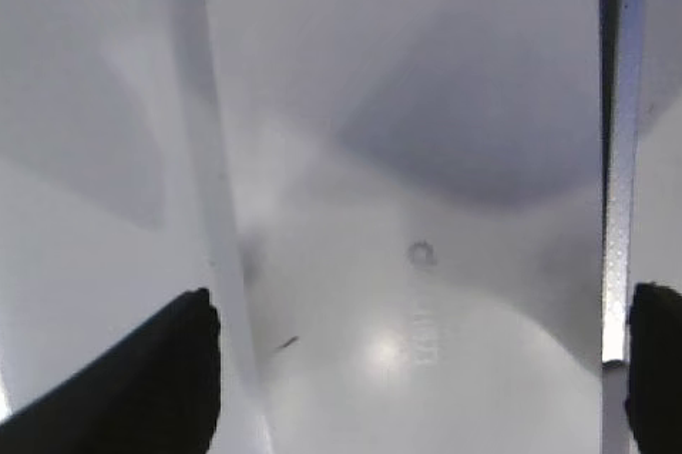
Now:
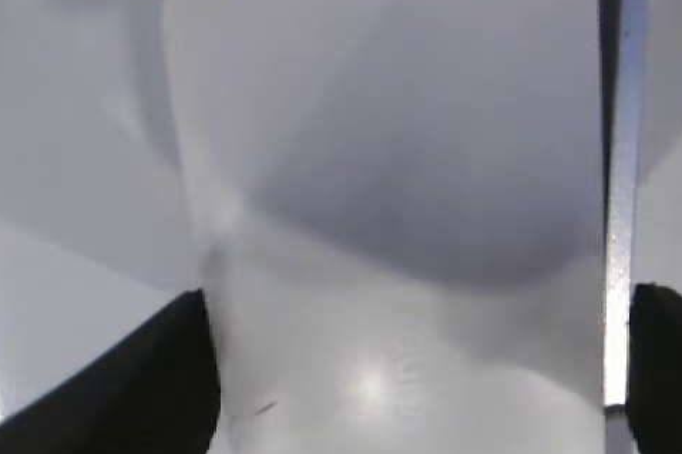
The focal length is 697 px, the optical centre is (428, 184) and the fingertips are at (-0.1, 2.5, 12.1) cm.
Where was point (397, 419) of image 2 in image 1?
[411, 364]
